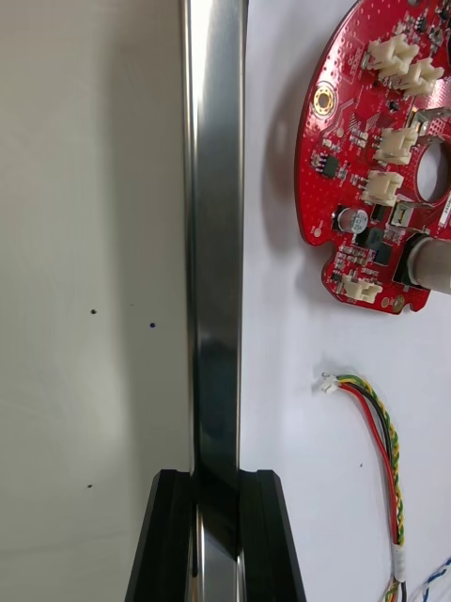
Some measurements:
Comparing the board seen at x=375, y=160 and pixel x=386, y=409, the more distant object is pixel x=386, y=409.
The distance from pixel x=264, y=25 to the board seen at x=375, y=160 is six centimetres.
From the lens, pixel x=108, y=269 is about eleven centimetres away.
The range from the camera to pixel x=23, y=122 is ten centimetres.
The depth of pixel x=271, y=461 is fifteen centimetres.
